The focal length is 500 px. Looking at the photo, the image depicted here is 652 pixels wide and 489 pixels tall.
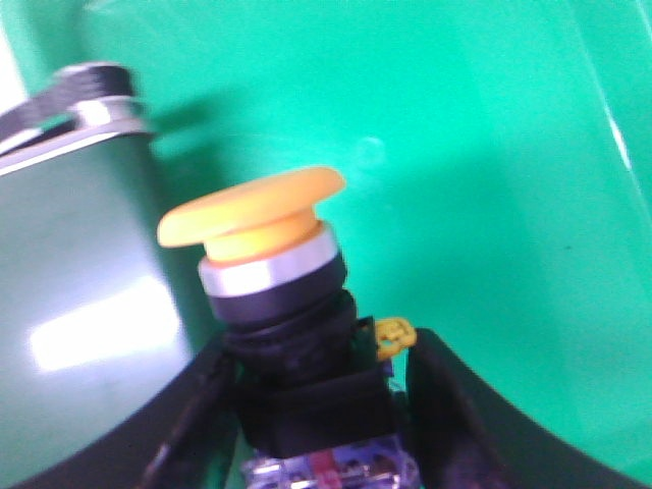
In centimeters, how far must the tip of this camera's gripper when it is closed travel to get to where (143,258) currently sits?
8.7

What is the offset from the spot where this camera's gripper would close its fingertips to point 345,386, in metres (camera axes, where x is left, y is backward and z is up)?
(-0.001, 0.031, 0.006)

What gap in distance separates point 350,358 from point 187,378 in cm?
2.9

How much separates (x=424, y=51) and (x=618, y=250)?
0.425 ft

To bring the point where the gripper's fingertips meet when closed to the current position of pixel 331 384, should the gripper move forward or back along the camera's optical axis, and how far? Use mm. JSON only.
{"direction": "back", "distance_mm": 31}

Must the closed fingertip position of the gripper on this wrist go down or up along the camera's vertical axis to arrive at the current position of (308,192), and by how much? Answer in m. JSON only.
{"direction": "up", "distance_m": 0.039}

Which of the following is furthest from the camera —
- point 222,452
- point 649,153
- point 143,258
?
point 649,153

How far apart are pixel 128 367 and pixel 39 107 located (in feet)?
0.314

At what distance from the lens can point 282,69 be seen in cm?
24.3

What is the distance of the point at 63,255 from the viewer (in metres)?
0.172

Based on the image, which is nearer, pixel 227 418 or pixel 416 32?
pixel 227 418

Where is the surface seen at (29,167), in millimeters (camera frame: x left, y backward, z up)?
(100, -172, 22)

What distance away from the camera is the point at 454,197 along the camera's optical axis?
23.9cm

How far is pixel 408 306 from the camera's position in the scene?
239 mm

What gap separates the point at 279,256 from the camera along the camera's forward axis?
0.290 feet

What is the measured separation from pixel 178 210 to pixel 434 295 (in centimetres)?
16.7

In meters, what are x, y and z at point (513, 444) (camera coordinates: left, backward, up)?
(-0.025, -0.065, -0.027)

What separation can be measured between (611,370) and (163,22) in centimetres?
26.7

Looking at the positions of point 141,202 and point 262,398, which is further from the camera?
point 141,202

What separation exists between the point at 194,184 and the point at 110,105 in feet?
0.238

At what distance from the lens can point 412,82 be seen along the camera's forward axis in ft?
0.792

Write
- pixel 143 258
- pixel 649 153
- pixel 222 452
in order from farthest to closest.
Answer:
pixel 649 153 > pixel 143 258 > pixel 222 452

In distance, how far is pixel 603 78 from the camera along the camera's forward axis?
0.229m

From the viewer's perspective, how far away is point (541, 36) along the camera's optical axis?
23.7 centimetres

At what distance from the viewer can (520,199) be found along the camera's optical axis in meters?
0.237

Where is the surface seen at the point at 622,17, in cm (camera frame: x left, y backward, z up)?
(-12.4, -20.9, 8.9)
